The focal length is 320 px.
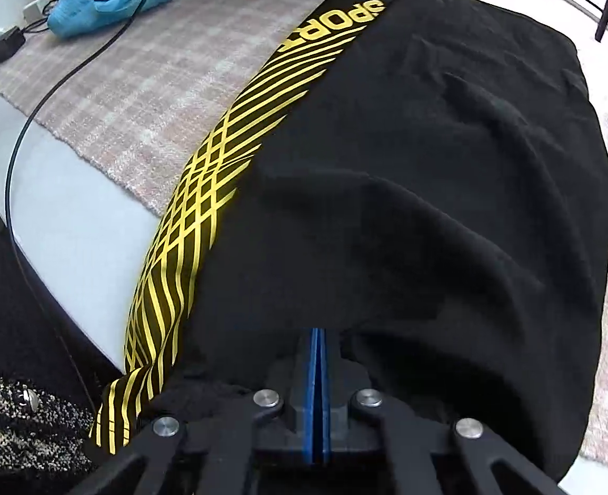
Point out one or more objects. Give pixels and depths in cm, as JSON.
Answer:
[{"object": "checked cloth", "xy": [171, 72], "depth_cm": 20.5}]

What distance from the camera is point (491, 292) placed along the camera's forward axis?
0.11 meters

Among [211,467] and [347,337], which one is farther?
[347,337]

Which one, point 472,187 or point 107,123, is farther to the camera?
point 107,123

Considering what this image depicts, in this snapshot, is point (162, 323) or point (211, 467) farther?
point (162, 323)

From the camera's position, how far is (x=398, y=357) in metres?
0.11

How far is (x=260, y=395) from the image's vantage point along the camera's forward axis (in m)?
0.08

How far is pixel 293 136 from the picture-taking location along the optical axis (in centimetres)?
15.7

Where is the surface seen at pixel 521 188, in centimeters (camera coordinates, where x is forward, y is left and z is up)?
(14.3, -11.7, 3.2)

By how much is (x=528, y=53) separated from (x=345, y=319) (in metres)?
0.28

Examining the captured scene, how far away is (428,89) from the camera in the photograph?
17.6 cm

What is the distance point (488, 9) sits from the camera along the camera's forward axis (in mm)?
228

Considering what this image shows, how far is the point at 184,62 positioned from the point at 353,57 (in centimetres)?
12.8

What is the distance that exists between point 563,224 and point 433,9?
226 mm

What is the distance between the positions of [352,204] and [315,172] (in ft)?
0.07

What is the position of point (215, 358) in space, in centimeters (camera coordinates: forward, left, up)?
(11.3, 3.3, -4.1)

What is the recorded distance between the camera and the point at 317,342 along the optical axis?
0.10 meters

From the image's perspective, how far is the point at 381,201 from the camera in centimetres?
13.3
